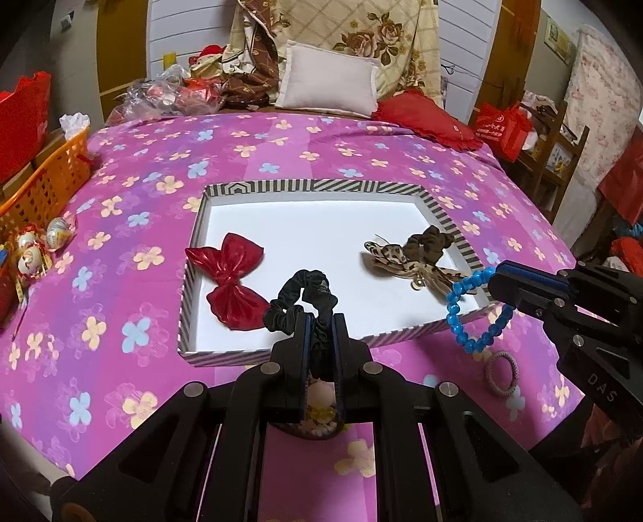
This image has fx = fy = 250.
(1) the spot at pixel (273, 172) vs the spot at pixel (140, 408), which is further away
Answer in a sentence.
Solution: I'd go with the spot at pixel (273, 172).
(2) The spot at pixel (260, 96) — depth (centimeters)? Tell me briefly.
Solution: Depth: 76.4 cm.
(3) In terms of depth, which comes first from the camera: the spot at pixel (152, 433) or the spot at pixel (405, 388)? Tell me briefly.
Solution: the spot at pixel (152, 433)
